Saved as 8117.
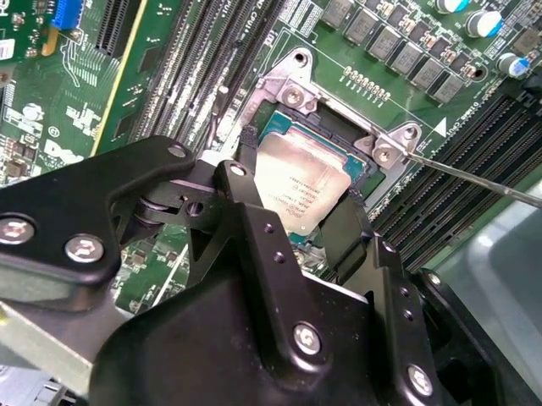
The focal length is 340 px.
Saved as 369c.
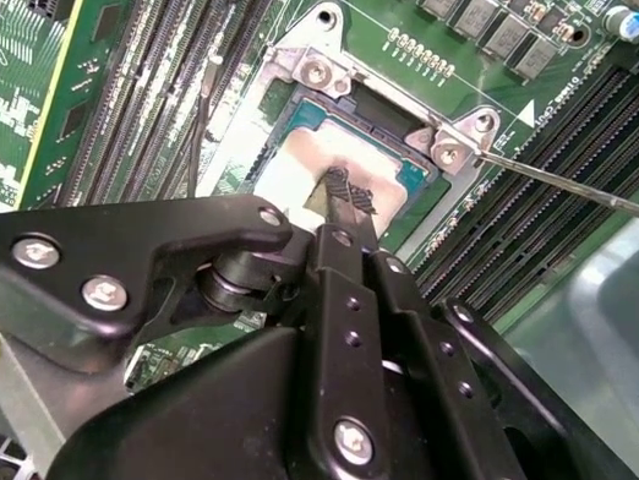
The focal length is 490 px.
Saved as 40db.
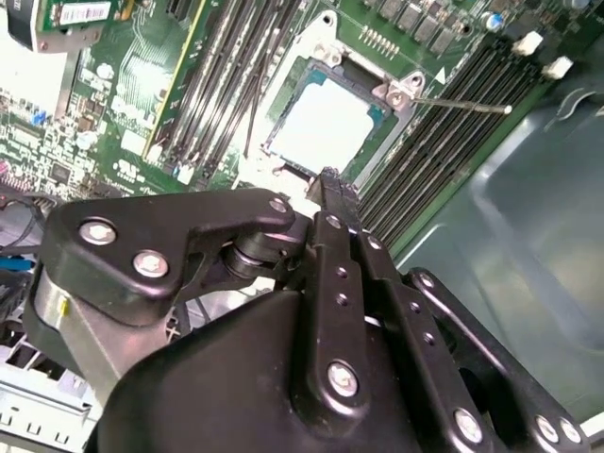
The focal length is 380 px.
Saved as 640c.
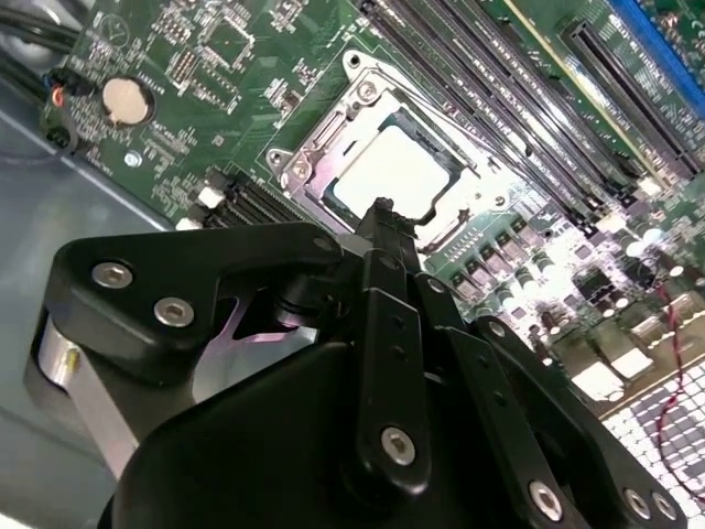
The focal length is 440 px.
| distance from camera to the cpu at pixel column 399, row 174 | 19.9 centimetres. |
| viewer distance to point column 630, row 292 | 23.0 centimetres. |
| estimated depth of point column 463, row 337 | 9.8 centimetres. |
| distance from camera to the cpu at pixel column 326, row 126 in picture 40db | 20.7 centimetres. |
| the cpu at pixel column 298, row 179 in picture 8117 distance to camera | 14.4 centimetres. |
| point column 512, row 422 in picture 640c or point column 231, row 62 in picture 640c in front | Point column 512, row 422 in picture 640c. |
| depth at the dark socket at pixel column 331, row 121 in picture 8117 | 14.4 centimetres. |
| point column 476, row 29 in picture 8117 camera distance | 11.6 centimetres. |
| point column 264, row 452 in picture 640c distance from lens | 6.1 centimetres. |
